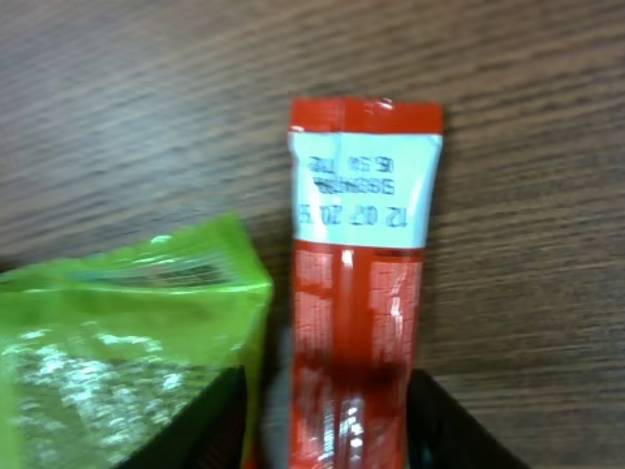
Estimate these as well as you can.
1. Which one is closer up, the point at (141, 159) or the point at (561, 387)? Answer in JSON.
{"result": "point at (561, 387)"}
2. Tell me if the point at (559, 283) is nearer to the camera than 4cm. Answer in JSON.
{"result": false}
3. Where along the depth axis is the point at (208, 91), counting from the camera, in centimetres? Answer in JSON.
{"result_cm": 11.0}
